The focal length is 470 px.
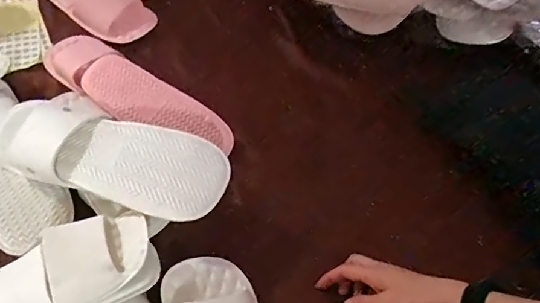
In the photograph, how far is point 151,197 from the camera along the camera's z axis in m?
0.552

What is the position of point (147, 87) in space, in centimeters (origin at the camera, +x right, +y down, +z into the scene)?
(-17.8, -9.2, 67.0)

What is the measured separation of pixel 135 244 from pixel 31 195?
0.179 m

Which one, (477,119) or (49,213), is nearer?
(49,213)

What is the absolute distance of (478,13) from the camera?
75.6 cm

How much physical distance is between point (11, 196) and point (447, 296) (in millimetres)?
537

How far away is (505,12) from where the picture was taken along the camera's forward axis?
0.740m

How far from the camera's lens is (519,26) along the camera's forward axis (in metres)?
0.752

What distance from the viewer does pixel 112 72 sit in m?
0.669

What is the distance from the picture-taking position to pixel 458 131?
0.885 m

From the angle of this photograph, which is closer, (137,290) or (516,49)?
(137,290)

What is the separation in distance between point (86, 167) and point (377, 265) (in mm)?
378

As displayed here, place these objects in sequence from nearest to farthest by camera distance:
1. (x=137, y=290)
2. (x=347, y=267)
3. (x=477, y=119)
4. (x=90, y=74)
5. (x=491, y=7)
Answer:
(x=137, y=290) → (x=347, y=267) → (x=90, y=74) → (x=491, y=7) → (x=477, y=119)

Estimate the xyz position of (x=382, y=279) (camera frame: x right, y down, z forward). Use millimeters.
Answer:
(130, 151, 557)

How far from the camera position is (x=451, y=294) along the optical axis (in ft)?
1.681

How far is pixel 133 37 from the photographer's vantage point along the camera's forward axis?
0.789m

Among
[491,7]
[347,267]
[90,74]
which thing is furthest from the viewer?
[491,7]

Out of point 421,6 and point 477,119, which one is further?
point 477,119

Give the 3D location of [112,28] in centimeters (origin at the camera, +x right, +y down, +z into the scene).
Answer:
(-26.3, -20.4, 76.8)

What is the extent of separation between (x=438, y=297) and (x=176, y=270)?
0.977ft

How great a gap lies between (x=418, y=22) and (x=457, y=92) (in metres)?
0.145

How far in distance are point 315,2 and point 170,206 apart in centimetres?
44.0

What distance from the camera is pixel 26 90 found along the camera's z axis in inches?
29.13
